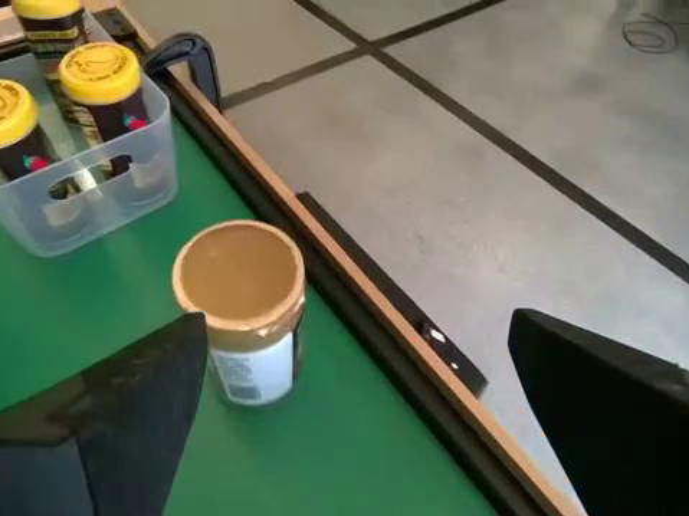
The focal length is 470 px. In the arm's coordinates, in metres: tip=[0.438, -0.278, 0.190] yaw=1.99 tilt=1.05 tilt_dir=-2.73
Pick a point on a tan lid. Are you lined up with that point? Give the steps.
Tan lid: at (239, 324)
Spot straight below the gripper: (323, 508)
Gap right in the image ≈ -0.039 m
Gap up in the image ≈ 0.046 m
Image right, in the arm's axes = (cos(yaw), sin(yaw)) = (cos(1.99), sin(1.99)) = (-0.407, 0.913)
Image up, in the arm's axes = (-sin(yaw), cos(yaw)) = (-0.913, -0.407)
Move = gap right · image right + gap up · image up = -0.039 · (-0.407, 0.913) + 0.046 · (-0.913, -0.407) = (-0.026, -0.054) m
Goal = tip + move = (0.438, -0.278) + (-0.026, -0.054) = (0.412, -0.332) m
Distance to move = √((-0.026)² + (-0.054)²) = 0.060 m
Lined up (within 0.02 m)? 0.060 ≥ 0.02, so no
